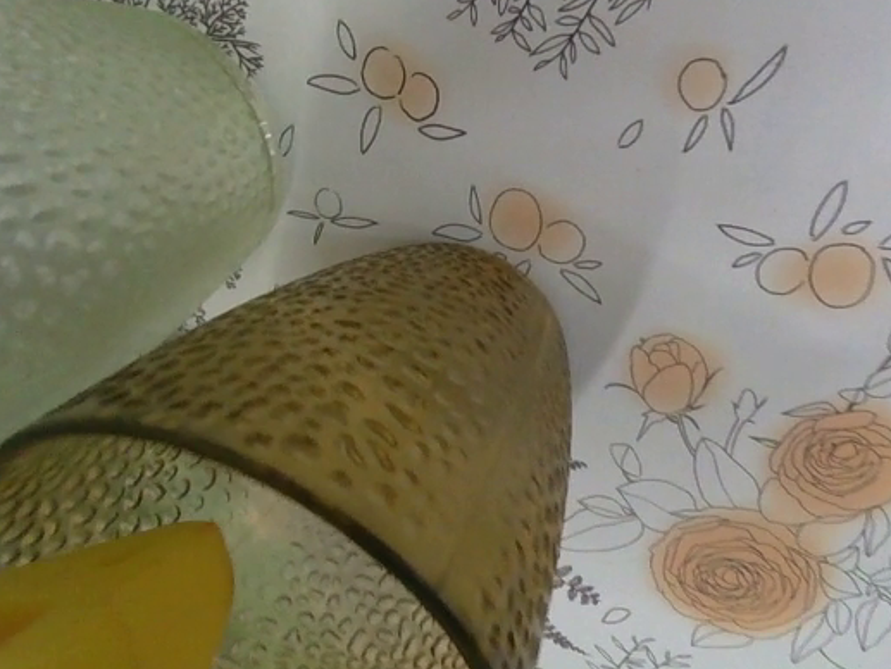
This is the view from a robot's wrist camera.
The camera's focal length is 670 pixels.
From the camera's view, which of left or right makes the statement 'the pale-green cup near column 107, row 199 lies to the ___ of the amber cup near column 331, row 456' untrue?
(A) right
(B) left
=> A
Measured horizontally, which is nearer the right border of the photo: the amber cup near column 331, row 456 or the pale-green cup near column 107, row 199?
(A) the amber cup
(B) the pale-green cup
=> A
